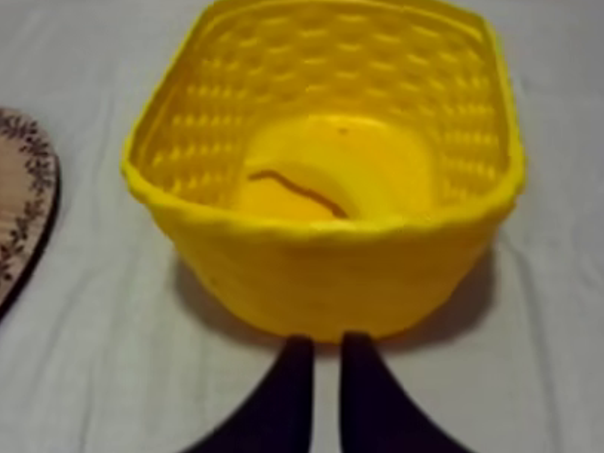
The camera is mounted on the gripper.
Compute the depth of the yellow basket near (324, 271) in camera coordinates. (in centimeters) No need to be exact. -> 23cm
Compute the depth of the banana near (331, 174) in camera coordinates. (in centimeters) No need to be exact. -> 38cm
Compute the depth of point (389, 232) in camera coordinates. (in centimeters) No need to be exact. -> 21cm
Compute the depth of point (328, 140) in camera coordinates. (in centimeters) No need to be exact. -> 40cm
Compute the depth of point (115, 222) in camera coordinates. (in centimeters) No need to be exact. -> 37cm
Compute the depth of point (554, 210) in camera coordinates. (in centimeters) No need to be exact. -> 35cm
